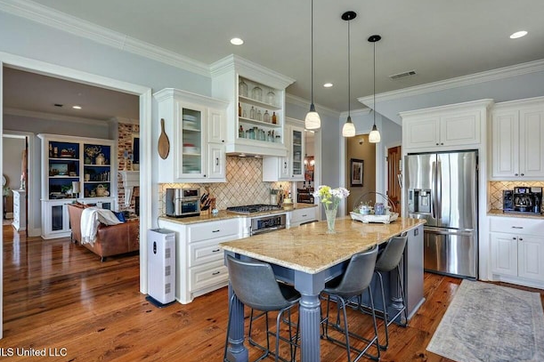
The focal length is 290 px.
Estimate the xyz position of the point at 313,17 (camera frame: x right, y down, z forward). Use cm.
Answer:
(40, -154, 275)

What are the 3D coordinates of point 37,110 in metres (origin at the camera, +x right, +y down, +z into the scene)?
(-5.13, -1.55, 6.50)

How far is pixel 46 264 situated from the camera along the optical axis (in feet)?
15.2

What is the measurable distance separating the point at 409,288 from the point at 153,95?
3.45 meters

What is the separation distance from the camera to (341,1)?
2493 millimetres

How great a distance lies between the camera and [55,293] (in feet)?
11.4

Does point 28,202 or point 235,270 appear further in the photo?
point 28,202

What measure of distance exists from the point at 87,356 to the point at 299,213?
2998 mm

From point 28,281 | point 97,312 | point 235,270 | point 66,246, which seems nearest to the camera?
point 235,270

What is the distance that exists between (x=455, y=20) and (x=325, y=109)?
3331 mm

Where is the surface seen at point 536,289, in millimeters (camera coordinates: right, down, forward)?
(3181, 1304, 3506)

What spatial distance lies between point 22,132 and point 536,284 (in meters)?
9.41

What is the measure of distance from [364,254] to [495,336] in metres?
1.68

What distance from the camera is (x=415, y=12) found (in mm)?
2667

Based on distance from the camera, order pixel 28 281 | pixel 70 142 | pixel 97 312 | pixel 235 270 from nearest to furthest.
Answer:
pixel 235 270, pixel 97 312, pixel 28 281, pixel 70 142

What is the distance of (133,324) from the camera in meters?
2.77

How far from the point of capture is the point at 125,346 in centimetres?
241

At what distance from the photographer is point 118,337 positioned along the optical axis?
2.54m

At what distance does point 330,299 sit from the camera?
301cm

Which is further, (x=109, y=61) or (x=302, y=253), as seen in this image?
(x=109, y=61)

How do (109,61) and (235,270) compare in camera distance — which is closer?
(235,270)

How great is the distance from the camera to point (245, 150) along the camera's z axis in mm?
3912

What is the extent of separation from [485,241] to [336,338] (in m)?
2.70
